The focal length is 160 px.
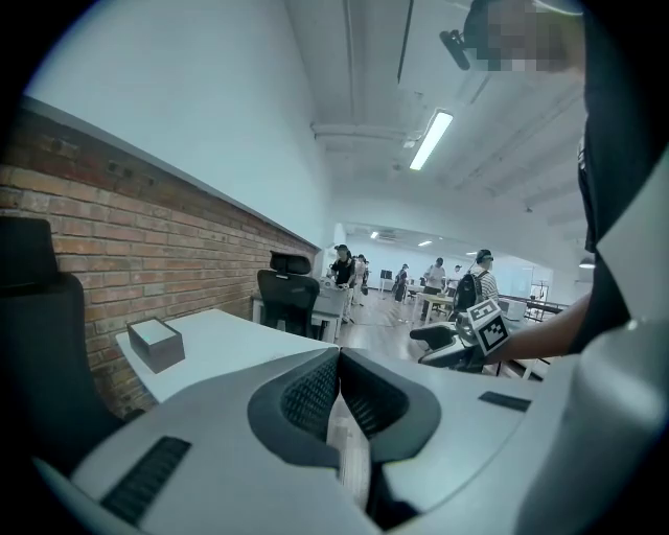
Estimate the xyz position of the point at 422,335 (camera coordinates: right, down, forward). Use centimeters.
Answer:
(20.6, 16.2, 33.8)

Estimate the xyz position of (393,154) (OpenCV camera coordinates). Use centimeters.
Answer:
(95.5, -197.1, 226.8)

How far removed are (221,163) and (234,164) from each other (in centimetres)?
10.7

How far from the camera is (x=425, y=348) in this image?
2294 mm

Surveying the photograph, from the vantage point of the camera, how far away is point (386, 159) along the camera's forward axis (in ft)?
8.058

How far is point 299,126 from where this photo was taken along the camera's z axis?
1.300 metres

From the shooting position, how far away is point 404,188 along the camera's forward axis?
309.8cm

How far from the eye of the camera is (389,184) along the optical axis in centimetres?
312.3

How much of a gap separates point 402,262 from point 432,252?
3.035 feet

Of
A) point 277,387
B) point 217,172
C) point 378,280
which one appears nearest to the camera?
point 277,387

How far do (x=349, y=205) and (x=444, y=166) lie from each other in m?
2.171

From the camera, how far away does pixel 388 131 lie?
5.053 feet

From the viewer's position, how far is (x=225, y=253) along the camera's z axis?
3.136 ft

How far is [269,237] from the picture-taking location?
1.509 meters

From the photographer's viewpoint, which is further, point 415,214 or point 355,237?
point 355,237

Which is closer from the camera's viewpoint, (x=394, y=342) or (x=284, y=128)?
(x=284, y=128)

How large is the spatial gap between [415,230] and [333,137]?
236.9 cm

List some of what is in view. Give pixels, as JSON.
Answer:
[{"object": "small grey box", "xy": [155, 344]}]
